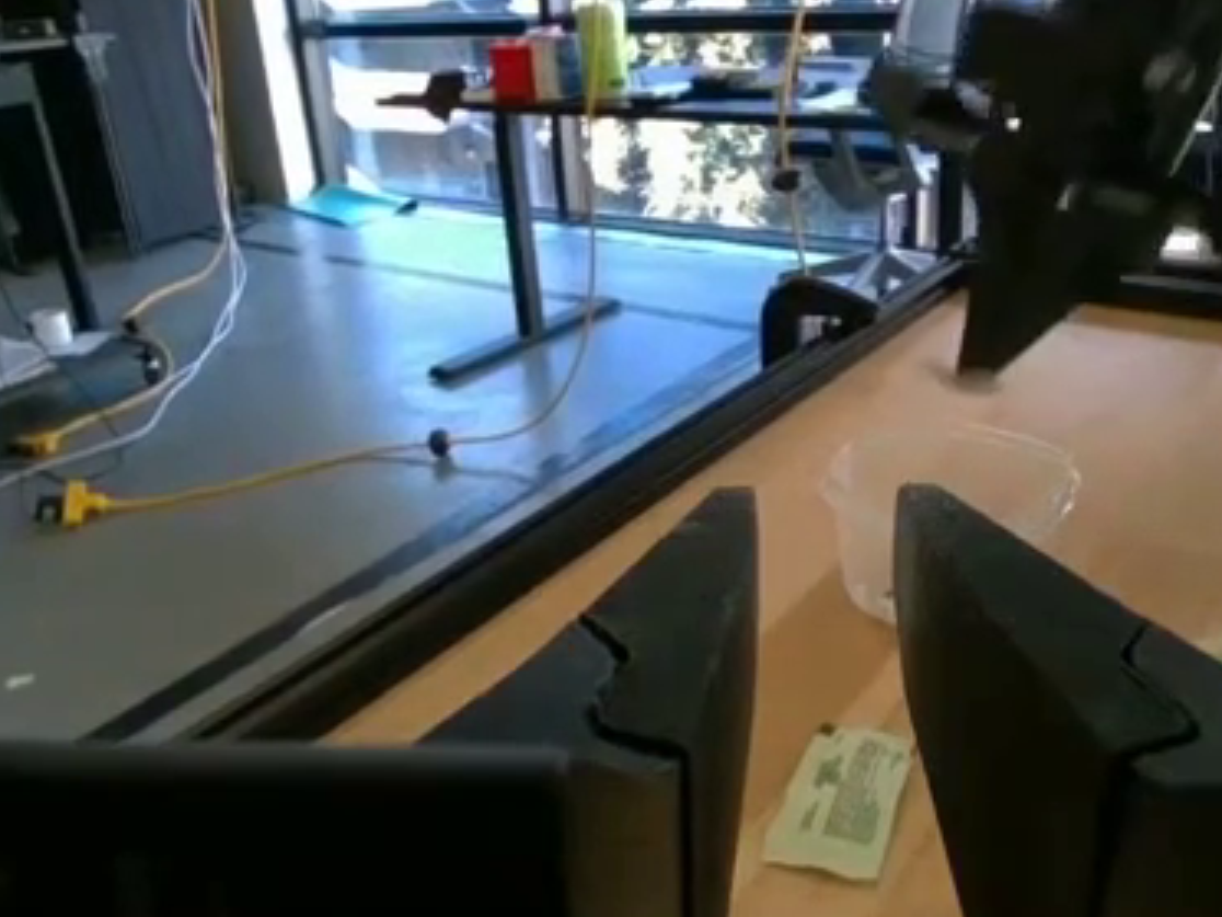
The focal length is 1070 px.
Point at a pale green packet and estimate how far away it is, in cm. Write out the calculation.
Position in the image: (836, 820)
Endpoints: (789, 787), (894, 814)
Apparent span = sqrt((894 - 789)**2 + (814 - 787)**2) = 108 px
Real span ~ 3.3 cm
Depth = focal length * real span / apparent span = 1070 * 3.3 / 108 = 32.7 cm
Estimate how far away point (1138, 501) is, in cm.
49.2
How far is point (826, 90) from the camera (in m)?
2.370
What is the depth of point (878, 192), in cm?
284.5
